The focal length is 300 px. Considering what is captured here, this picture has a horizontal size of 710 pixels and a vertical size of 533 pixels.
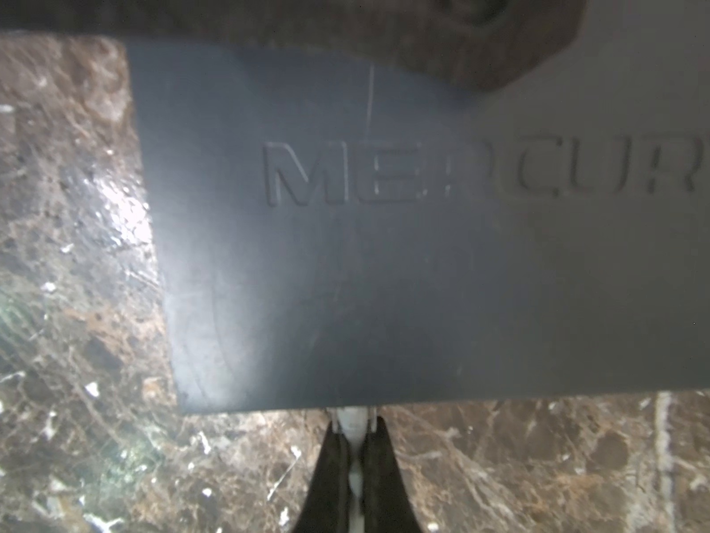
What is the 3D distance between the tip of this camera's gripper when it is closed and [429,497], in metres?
0.046

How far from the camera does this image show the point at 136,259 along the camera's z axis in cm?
9.1

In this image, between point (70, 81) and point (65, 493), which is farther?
point (65, 493)

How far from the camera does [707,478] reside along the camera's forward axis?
0.373ft

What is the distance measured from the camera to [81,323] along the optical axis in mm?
95

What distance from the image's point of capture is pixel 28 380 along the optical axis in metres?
0.099

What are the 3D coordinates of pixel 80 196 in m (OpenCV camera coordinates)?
(-0.079, -0.019, 0.086)

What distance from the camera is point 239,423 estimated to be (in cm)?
10.4

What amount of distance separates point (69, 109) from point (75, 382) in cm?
7.9

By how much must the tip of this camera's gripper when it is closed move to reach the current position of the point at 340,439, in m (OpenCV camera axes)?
(-0.004, -0.007, -0.015)

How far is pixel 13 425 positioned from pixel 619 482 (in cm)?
21.9

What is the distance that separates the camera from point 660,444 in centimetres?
11.0

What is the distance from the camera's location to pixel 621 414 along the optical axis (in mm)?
106

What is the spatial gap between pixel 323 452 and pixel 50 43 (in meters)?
0.122

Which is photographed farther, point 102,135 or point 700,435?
point 700,435

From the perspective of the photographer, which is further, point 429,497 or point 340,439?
point 429,497

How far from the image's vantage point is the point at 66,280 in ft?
0.301

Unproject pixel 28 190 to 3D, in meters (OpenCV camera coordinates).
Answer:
(-0.093, -0.020, 0.086)

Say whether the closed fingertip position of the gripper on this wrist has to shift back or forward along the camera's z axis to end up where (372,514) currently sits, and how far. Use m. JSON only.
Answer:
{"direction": "back", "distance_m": 0.032}

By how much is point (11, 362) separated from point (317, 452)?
4.08 inches

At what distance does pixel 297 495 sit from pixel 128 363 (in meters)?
0.074

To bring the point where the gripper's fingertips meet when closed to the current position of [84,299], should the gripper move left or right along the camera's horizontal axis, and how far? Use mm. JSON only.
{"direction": "left", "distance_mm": 84}

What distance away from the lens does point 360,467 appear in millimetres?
78

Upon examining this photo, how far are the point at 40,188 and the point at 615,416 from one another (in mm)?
198

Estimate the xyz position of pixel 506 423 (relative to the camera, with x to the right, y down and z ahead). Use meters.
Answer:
(0.054, 0.052, 0.106)
